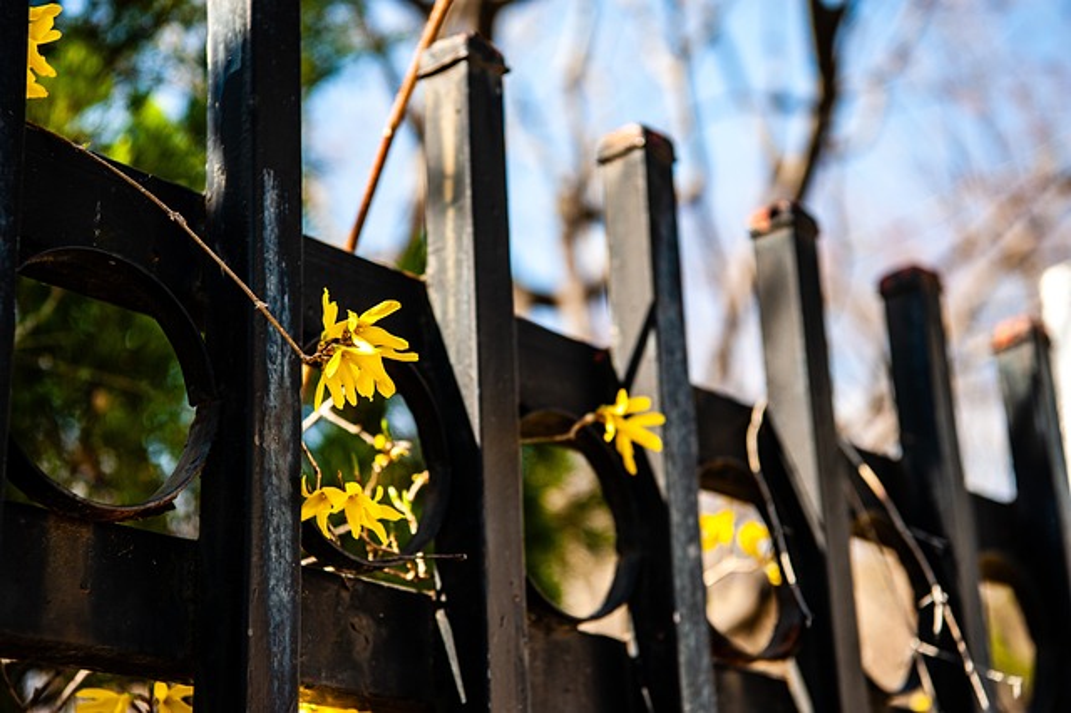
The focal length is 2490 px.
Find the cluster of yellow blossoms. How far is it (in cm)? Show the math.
Location: (357, 353)
Opposite edges: (340, 407), (379, 303)
Span in the image = √((379 − 340)² + (407 − 303)²) = 111 px
Actual span ≈ 3.7 cm
Depth = focal length × actual span / span in the image = 2490 × 3.7 / 111 = 83.0 cm
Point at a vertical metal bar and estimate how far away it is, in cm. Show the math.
Location: (934, 459)
Opposite edges: (907, 268), (974, 707)
Span in the image = √((974 − 907)² + (707 − 268)²) = 444 px
Actual span ≈ 21.0 cm
Depth = focal length × actual span / span in the image = 2490 × 21.0 / 444 = 117.8 cm
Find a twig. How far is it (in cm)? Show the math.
Location: (203, 248)
Opposite edges: (66, 139), (313, 360)
Span in the image = √((313 − 66)² + (360 − 139)²) = 331 px
Actual span ≈ 10.7 cm
Depth = focal length × actual span / span in the image = 2490 × 10.7 / 331 = 80.5 cm
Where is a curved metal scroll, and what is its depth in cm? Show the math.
Location: (186, 348)
Opposite edges: (116, 255), (129, 519)
Span in the image = √((129 − 116)² + (519 − 255)²) = 264 px
Actual span ≈ 8.6 cm
Depth = focal length × actual span / span in the image = 2490 × 8.6 / 264 = 81.1 cm
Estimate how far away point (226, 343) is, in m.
0.817
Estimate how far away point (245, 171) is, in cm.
83.1
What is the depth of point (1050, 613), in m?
1.231
